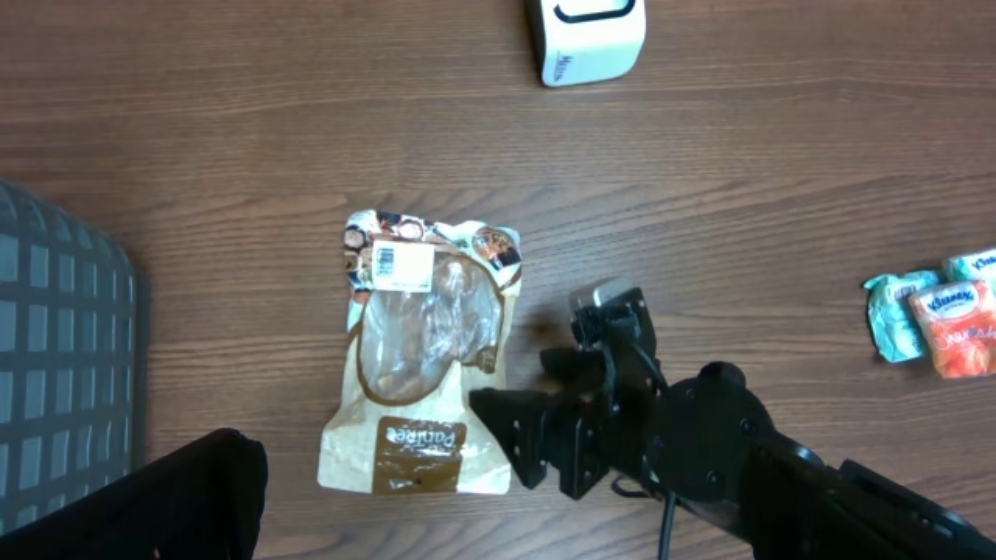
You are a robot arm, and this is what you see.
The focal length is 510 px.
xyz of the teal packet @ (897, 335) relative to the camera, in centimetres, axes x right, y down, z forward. [35.5, 4.8, 44.9]
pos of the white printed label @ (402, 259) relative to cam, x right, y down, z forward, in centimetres [-8.1, -1.8, 41.0]
